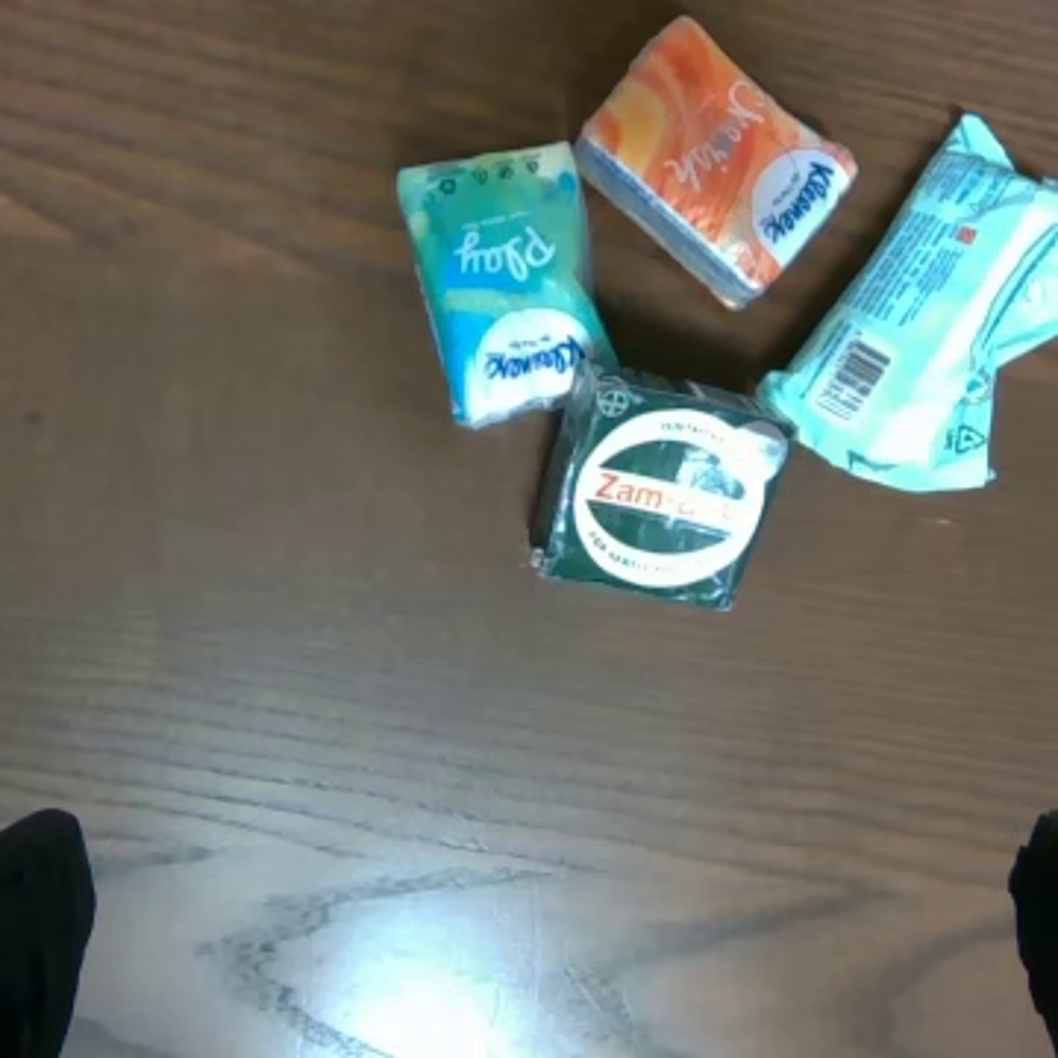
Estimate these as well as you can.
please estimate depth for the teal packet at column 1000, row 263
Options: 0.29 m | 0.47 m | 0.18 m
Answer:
0.29 m
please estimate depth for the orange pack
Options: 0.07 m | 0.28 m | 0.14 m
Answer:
0.28 m
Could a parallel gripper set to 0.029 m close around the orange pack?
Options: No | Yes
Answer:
No
